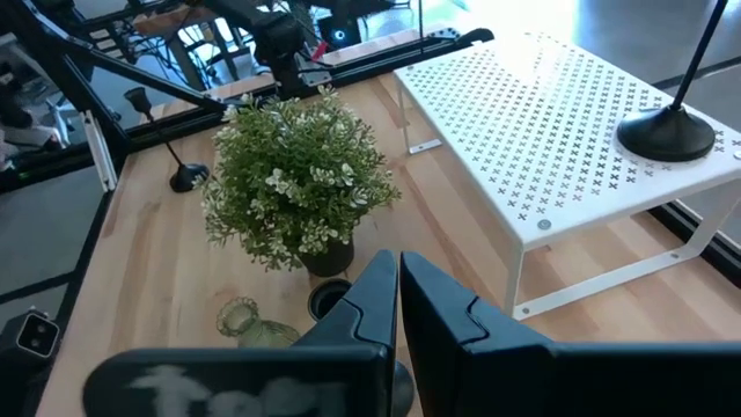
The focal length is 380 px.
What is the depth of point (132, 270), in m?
0.533
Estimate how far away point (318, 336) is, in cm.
6.2
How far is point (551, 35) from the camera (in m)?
0.490
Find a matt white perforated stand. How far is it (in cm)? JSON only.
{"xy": [523, 100], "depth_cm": 40.3}
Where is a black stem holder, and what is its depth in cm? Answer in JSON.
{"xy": [665, 133], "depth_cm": 30.5}
